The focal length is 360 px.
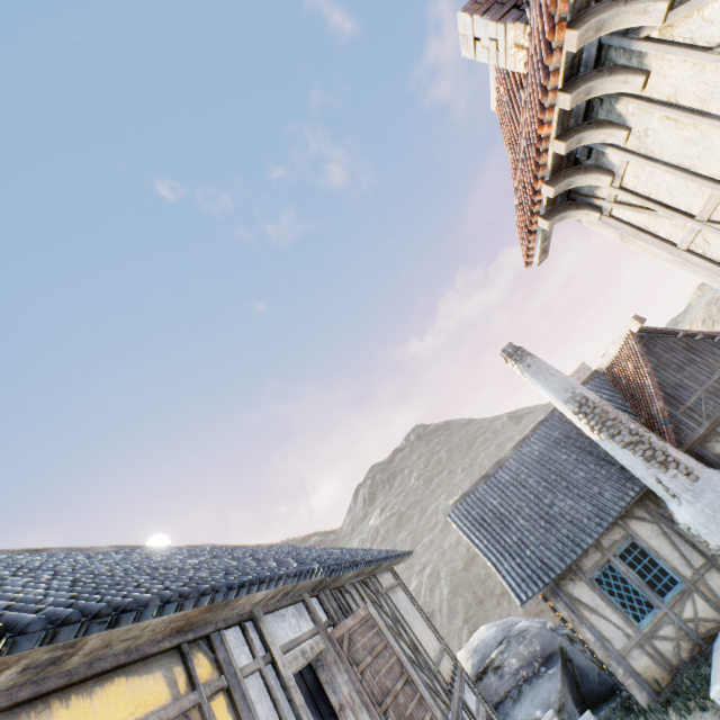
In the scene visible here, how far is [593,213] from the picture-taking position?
4434 millimetres

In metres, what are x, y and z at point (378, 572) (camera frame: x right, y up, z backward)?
(0.48, -5.49, -9.32)

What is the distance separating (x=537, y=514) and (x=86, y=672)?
36.6 ft

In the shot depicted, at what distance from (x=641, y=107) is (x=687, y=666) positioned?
11.5 meters

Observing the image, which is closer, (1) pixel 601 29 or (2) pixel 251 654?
(1) pixel 601 29

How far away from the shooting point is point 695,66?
277 centimetres

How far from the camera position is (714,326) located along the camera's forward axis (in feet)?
148

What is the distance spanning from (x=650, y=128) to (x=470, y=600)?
4569 cm

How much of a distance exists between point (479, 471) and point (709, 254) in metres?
80.0

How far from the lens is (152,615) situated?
244 cm

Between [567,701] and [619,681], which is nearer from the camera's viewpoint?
[619,681]

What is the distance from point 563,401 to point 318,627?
341 inches

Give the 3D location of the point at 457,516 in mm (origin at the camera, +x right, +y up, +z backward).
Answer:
(3322, -5357, -12289)

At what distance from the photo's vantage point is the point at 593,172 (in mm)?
3998

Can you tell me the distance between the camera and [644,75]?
3010mm

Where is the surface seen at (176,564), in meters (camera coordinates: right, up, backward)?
(-2.36, -2.62, -4.62)

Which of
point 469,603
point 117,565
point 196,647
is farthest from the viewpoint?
point 469,603

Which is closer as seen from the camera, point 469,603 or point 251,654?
point 251,654

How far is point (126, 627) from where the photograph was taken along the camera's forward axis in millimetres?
2309

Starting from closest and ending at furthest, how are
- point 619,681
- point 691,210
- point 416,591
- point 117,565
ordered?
point 691,210 < point 117,565 < point 619,681 < point 416,591

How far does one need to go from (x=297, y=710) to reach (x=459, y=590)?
45306mm

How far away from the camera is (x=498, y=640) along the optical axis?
1172 centimetres

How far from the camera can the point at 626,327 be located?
10.6 metres
